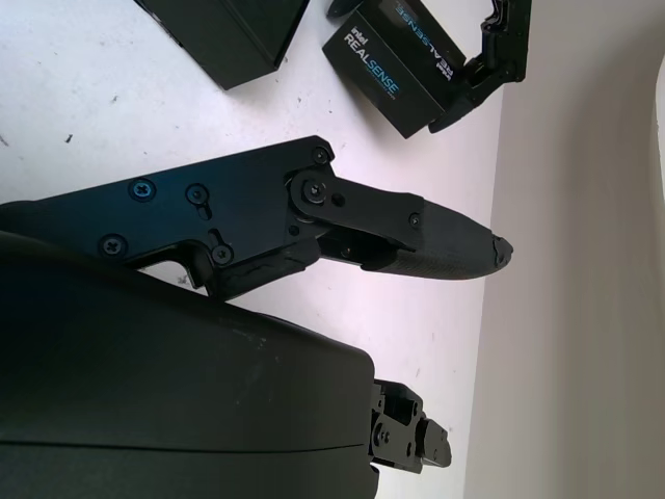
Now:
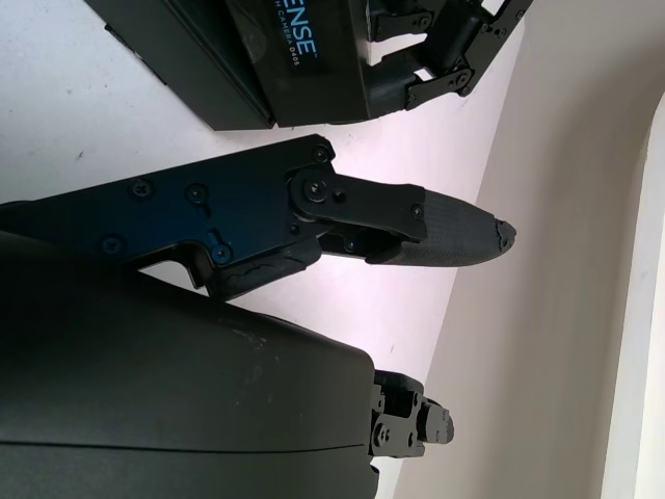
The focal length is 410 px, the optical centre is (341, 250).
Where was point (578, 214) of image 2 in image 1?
[599, 199]
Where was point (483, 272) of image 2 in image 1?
[512, 271]
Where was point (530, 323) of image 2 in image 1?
[570, 315]
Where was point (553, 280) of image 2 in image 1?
[586, 267]
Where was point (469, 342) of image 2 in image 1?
[509, 343]
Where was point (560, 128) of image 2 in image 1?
[564, 121]
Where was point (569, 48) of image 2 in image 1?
[559, 48]
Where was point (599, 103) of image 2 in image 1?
[598, 92]
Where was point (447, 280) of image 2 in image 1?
hidden
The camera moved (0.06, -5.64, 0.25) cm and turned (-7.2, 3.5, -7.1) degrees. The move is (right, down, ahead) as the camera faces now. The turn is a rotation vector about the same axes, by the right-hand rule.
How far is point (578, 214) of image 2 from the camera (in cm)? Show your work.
Match in image 1: (599, 199)
Lens distortion: small
With the camera's turn undone = (599, 199) rotated by (7.2, -3.5, 7.1) degrees = (577, 179)
Shift in y = 179 - 214 = -35 px
Pixels from centre = 179 - 250 = -71 px
Depth = (focal length · move down - pixels from centre · move ahead) / shift = (410 · (-5.64) - (-71) · 0.25) / (-35) = (-2312.4 - (-17.75)) / (-35) = -2294.65 / (-35) = 65.6 cm
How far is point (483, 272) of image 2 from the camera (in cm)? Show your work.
Match in image 1: (512, 271)
Lens distortion: small
With the camera's turn undone = (512, 271) rotated by (7.2, -3.5, 7.1) degrees = (482, 239)
Shift in y = 239 - 272 = -33 px
Pixels from centre = 239 - 250 = -11 px
Depth = (focal length · move down - pixels from centre · move ahead) / shift = (410 · (-5.64) - (-11) · 0.25) / (-33) = (-2312.4 - (-2.75)) / (-33) = -2309.65 / (-33) = 70.0 cm
